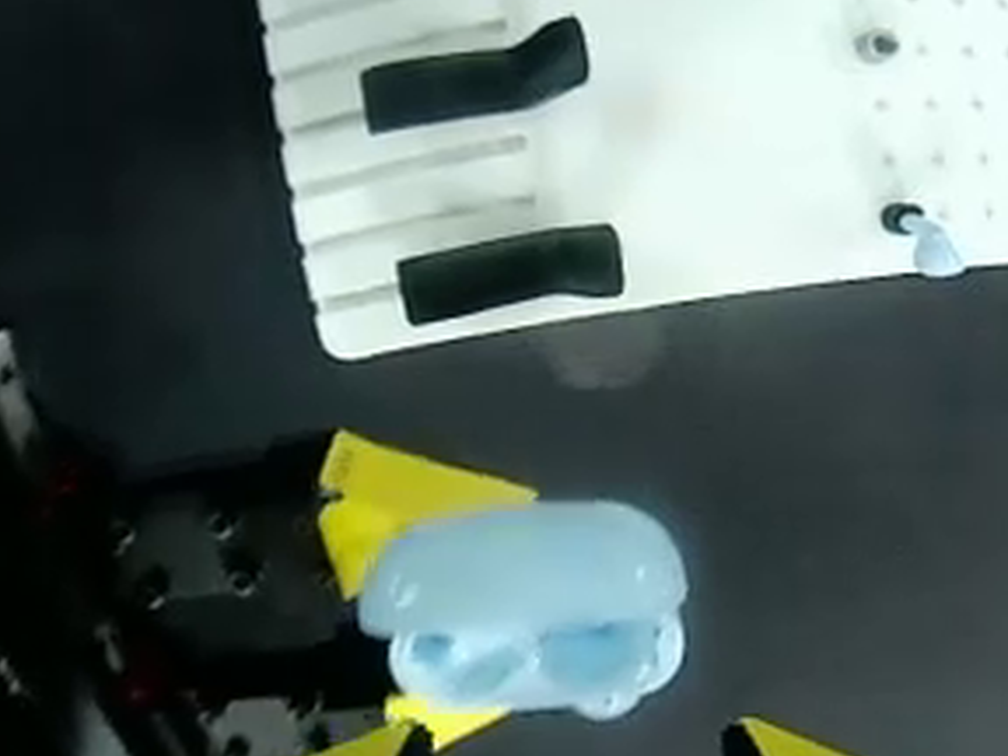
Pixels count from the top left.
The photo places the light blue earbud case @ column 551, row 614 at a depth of 0.101 m.
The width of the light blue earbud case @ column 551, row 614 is 0.047 m.
